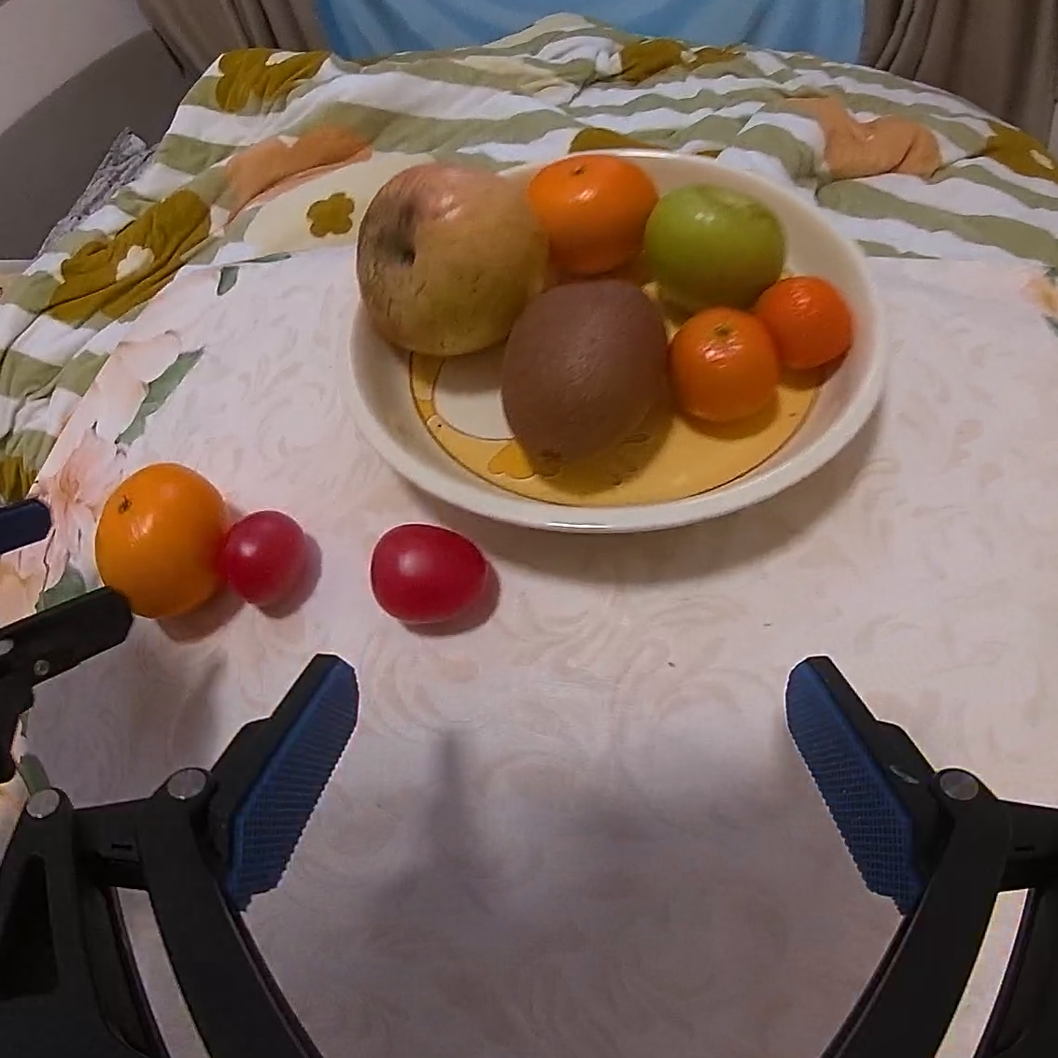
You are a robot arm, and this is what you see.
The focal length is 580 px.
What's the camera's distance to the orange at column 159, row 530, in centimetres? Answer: 15.5 cm
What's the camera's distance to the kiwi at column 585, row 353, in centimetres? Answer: 15.8 cm
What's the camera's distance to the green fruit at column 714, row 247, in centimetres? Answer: 17.5 cm
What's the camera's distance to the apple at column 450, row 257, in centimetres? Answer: 16.2 cm
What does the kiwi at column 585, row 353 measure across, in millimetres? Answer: 49 mm
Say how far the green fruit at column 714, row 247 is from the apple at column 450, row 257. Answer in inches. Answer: 3.4 in
